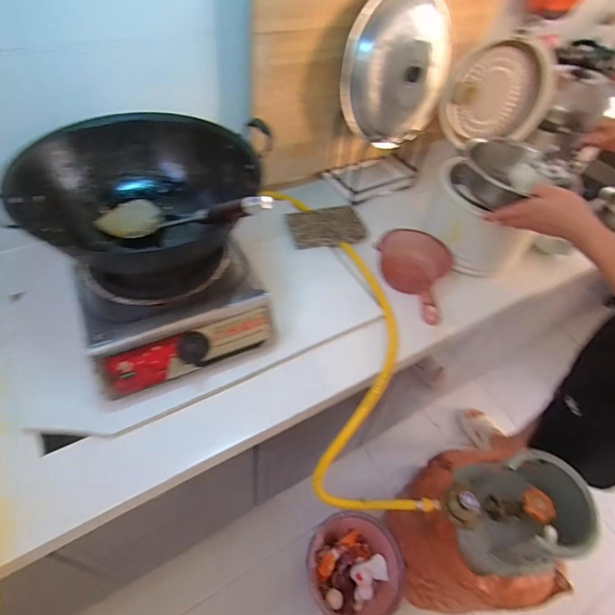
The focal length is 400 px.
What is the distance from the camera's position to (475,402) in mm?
1683

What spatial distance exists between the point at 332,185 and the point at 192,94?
18.26 inches

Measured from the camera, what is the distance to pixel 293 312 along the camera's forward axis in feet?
2.726

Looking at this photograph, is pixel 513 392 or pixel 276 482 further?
pixel 513 392

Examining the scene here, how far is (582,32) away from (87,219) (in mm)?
1665

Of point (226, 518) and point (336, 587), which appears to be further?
point (226, 518)

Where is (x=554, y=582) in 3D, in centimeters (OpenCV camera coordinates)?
(50.6, 56.2, 84.0)

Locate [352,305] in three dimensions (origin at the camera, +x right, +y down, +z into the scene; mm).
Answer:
(96, -5, 845)

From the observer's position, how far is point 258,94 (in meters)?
0.806

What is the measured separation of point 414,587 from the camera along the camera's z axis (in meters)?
1.042

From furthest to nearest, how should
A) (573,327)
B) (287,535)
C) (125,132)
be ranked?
(573,327) > (287,535) > (125,132)

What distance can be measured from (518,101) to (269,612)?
148.7 cm

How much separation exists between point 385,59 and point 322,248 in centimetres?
41.5

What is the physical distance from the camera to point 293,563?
1.240 m

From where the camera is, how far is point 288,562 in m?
1.240

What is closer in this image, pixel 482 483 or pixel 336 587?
pixel 482 483

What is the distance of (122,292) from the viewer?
25.19 inches

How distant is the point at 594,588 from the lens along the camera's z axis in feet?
4.207

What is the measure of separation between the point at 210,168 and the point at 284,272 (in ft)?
0.884

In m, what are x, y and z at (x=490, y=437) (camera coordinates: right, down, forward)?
(0.690, 0.487, 1.525)

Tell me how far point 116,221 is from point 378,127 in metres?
0.625

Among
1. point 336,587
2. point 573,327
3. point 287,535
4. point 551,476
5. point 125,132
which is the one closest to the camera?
point 125,132

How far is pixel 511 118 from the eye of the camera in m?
0.899
